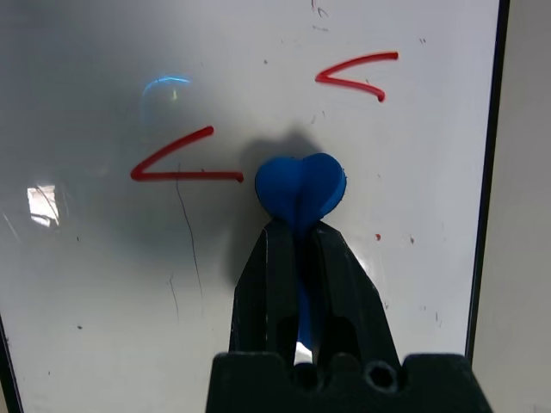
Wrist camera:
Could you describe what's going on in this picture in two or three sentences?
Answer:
A dark gripper is holding a blue object with a rounded, heart-like end over a glossy, pale surface. Two angular marks are drawn on the surface, along with some thin scratches and small specks. Light reflects off the surface, and a dark edge runs along the right side.
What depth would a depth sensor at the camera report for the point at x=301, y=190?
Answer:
Approximately 11.9 centimeters.
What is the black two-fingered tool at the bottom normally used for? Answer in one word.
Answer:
Gripping
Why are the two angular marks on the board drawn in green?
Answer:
They're red, not green.
